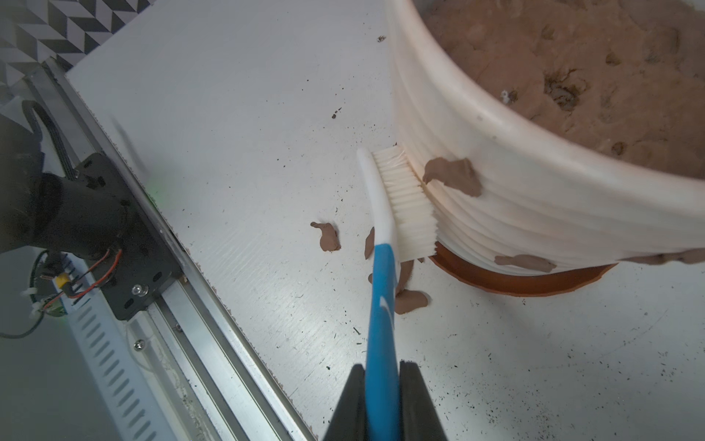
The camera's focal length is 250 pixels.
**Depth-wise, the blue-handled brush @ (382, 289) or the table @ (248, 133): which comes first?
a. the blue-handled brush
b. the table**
a. the blue-handled brush

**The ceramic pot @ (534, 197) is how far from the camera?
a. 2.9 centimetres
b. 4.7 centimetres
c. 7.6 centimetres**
c. 7.6 centimetres

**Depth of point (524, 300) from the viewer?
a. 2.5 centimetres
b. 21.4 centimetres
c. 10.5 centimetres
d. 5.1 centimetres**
b. 21.4 centimetres

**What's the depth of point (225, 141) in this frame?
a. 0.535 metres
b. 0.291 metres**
b. 0.291 metres

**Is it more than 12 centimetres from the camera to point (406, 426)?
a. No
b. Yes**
a. No

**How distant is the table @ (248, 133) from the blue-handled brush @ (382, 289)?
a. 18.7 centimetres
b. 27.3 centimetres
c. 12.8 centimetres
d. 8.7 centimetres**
b. 27.3 centimetres

